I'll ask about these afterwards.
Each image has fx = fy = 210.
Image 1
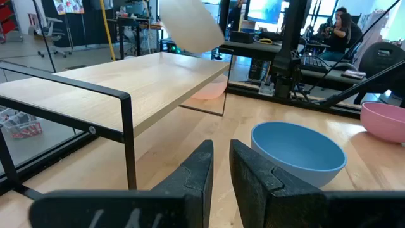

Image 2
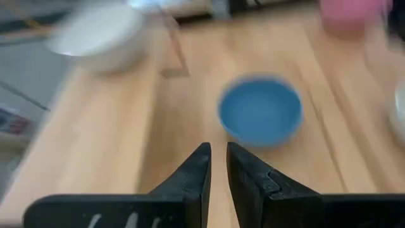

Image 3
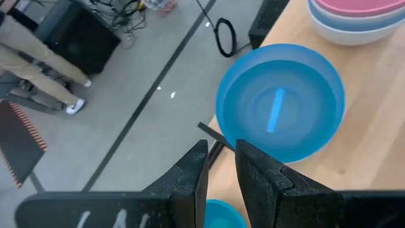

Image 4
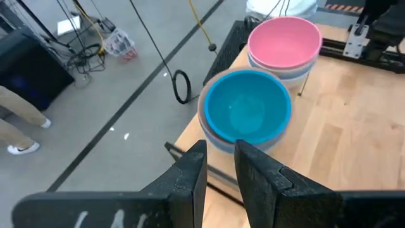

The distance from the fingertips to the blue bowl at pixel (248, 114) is 31.4 centimeters.
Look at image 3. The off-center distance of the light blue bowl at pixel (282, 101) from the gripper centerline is 11.1 centimeters to the right.
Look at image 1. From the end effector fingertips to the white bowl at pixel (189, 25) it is 32.3 centimeters.
